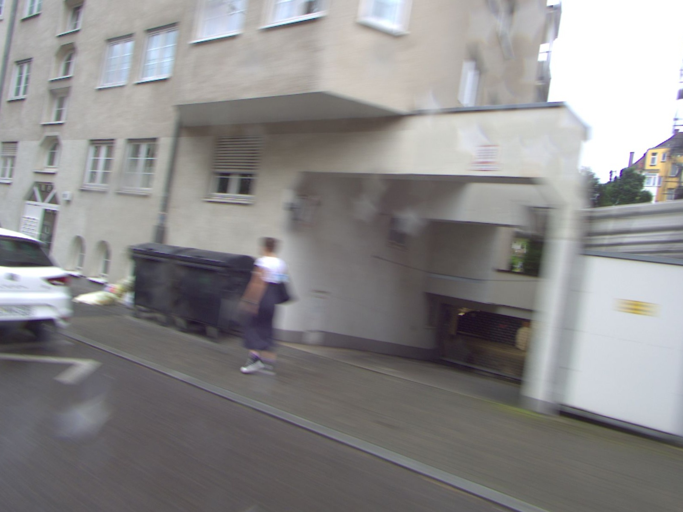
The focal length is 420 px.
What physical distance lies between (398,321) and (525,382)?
5861mm

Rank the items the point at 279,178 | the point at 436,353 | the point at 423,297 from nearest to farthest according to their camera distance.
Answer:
1. the point at 279,178
2. the point at 423,297
3. the point at 436,353

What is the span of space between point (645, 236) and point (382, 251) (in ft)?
19.1

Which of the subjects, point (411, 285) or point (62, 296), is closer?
point (62, 296)

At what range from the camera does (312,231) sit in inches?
342

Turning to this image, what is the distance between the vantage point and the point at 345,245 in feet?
32.5

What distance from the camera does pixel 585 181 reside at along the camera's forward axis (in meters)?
5.45

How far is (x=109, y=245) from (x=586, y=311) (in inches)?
402

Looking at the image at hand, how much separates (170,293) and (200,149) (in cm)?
321

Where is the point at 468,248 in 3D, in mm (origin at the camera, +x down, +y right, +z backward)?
(-258, 4332, -14422)

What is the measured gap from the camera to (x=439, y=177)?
6474mm

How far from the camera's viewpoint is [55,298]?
17.5ft

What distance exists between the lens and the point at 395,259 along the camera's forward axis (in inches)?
490

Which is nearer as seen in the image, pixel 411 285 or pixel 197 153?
pixel 197 153

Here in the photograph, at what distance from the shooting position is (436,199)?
10.4m

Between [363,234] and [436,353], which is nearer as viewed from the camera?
[363,234]

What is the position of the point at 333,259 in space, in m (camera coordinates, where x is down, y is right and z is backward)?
(0.08, -0.18, -9.49)

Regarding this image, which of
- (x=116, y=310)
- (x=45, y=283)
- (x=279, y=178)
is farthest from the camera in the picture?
(x=116, y=310)

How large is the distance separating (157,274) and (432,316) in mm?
11707

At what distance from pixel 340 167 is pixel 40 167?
1091cm

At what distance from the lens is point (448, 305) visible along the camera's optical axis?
56.1ft

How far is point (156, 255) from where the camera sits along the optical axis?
7.66 m

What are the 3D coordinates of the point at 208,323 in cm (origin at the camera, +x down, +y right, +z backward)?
(108, -220, -693)
